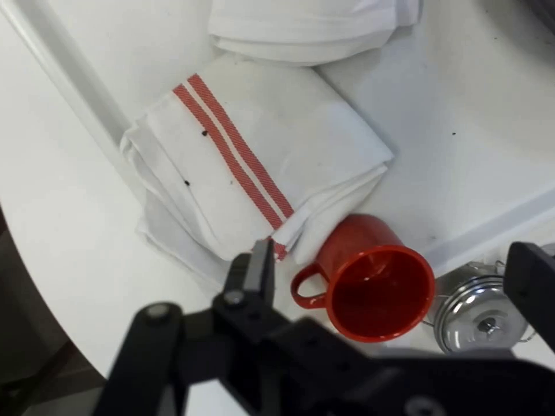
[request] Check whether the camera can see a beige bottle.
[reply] No.
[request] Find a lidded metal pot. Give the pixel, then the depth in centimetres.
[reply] x=482, y=323, 40.9 cm
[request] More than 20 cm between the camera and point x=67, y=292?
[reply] Yes.
